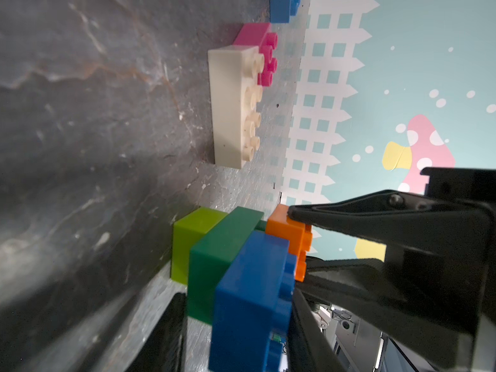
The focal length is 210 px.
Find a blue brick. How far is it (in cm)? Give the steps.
Location: (254, 291)
Edges: (215, 302), (290, 311)
Size in the image = √((290 - 215)² + (311 - 302)²) = 76 px
Real size ≈ 2.8 cm
Depth = focal length × real size / size in the image = 210 × 2.8 / 76 = 7.7 cm
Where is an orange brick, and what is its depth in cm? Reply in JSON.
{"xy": [286, 228], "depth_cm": 12.7}
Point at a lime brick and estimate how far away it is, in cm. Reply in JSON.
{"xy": [192, 227], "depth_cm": 11.0}
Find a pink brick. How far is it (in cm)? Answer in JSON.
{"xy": [254, 35], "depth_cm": 14.1}
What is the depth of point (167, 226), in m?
0.104
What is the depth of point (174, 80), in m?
0.089
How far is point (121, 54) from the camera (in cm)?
6.4
